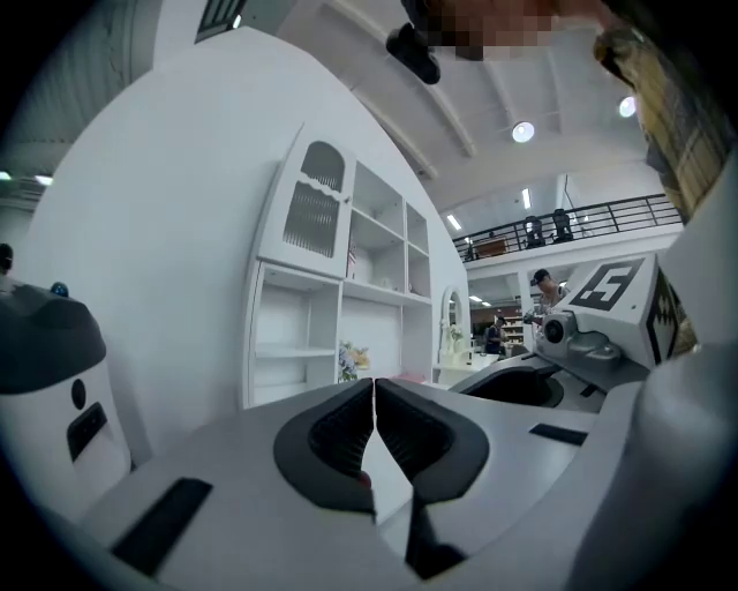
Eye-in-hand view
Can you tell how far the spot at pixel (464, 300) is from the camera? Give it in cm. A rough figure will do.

223

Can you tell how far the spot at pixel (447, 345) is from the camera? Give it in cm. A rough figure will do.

165

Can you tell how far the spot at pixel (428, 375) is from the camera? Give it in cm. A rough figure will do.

101

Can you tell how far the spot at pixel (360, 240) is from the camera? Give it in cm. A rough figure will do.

95

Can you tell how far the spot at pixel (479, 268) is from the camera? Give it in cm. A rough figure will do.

394

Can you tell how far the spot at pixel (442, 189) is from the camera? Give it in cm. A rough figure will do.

492

